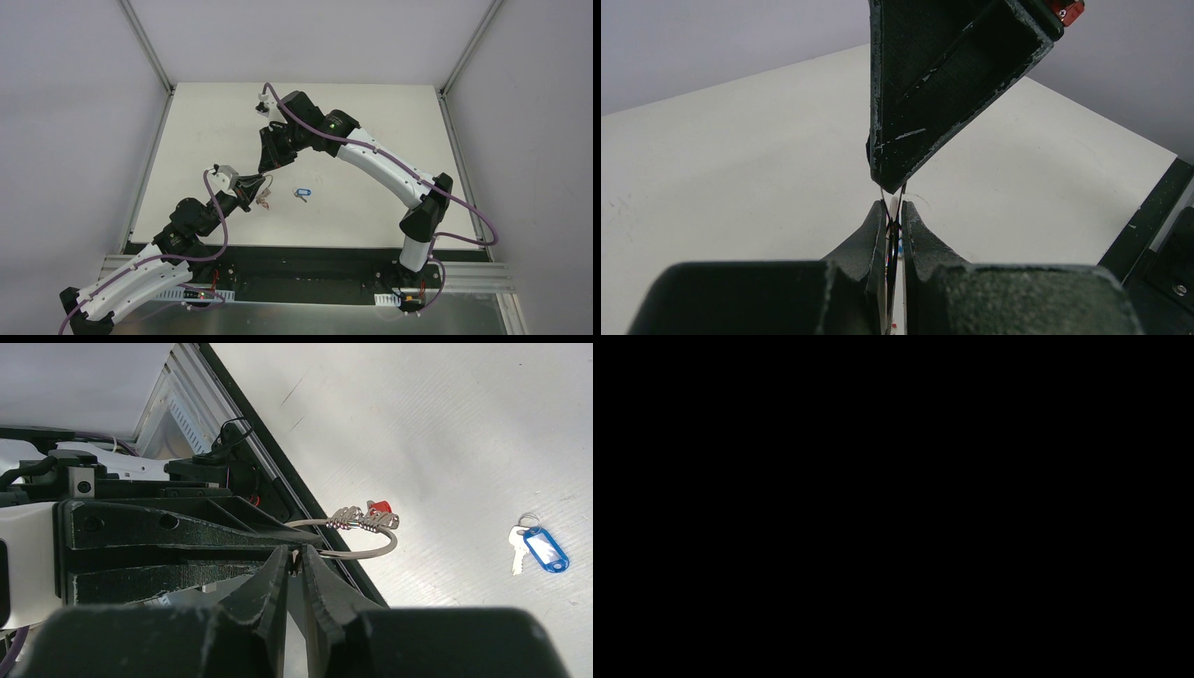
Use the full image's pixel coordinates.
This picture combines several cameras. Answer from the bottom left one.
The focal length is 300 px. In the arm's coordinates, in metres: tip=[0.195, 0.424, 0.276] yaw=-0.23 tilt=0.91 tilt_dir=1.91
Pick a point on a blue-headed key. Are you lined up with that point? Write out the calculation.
Blue-headed key: at (545, 550)
Going straight down, the gripper lands at: (420, 500)
Error right in the picture: about 0.121 m
Error up in the picture: about -0.044 m
Picture right, in the arm's axes = (cos(yaw), sin(yaw)) = (cos(-0.23), sin(-0.23)) = (0.974, -0.228)
Picture up, in the arm's axes = (-sin(yaw), cos(yaw)) = (0.228, 0.974)
Move = error right * picture right + error up * picture up = 0.121 * (0.974, -0.228) + (-0.044) * (0.228, 0.974) = (0.108, -0.070) m
Target = tip + move = (0.195, 0.424) + (0.108, -0.070) = (0.303, 0.354) m
Length of the move = sqrt(0.108^2 + (-0.070)^2) = 0.129 m
Lined up (within 0.02 m)? 0.129 >= 0.02, so no
